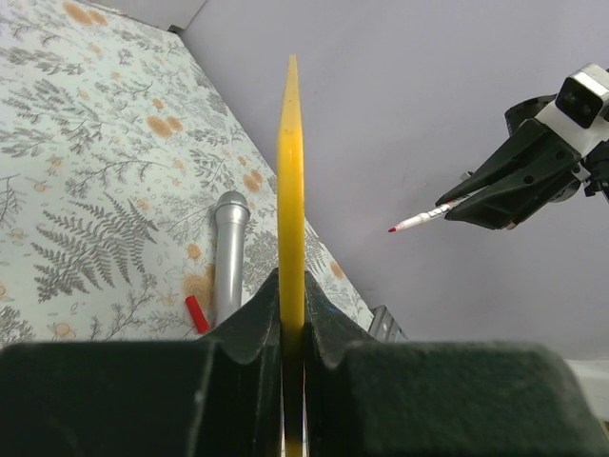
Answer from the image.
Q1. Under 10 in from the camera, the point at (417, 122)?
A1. nope

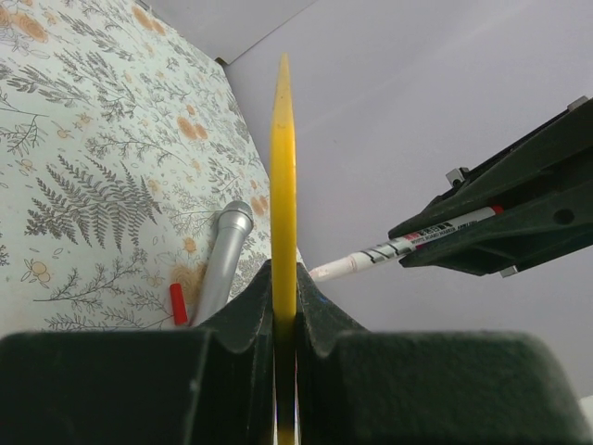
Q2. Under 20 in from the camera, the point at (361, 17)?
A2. nope

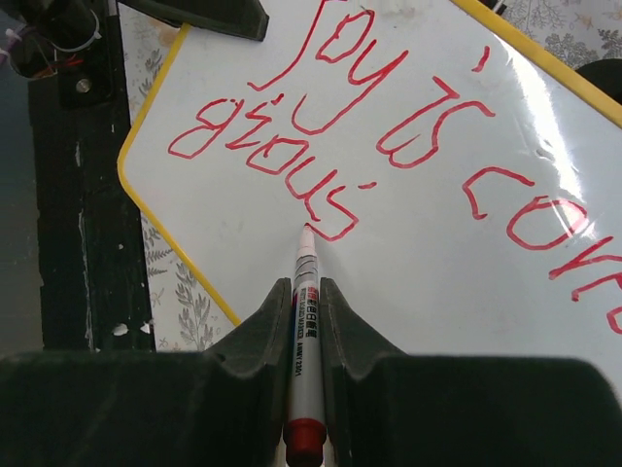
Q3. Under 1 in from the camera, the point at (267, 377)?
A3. nope

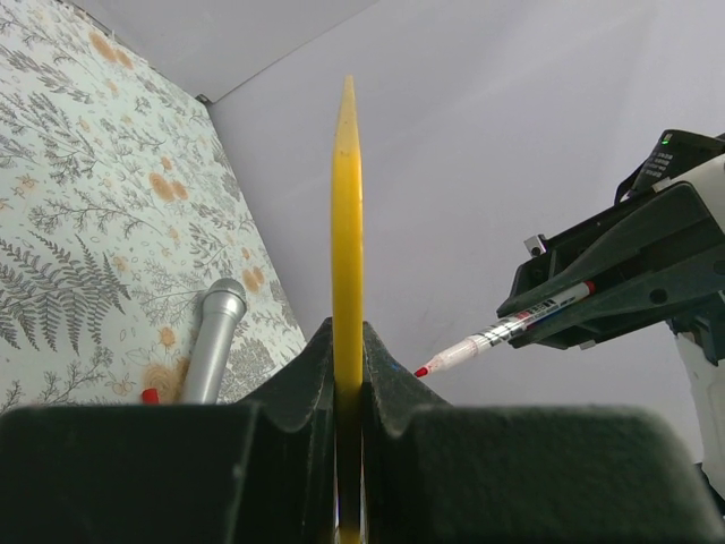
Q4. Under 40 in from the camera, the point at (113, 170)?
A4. yep

